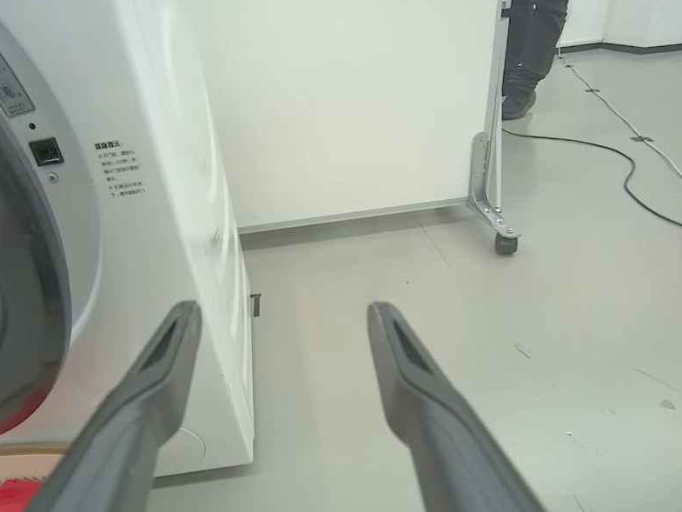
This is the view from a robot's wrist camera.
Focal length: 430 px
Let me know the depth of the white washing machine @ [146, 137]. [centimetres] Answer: About 30.2 centimetres.
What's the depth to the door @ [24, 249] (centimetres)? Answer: Roughly 27.0 centimetres.
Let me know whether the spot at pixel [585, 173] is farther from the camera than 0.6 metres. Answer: Yes.
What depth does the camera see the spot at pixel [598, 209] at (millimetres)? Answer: Its depth is about 1148 millimetres.
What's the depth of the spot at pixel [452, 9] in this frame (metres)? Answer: It's 0.843 metres away.
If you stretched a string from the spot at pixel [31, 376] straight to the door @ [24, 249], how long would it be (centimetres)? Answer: Just about 13.2 centimetres.
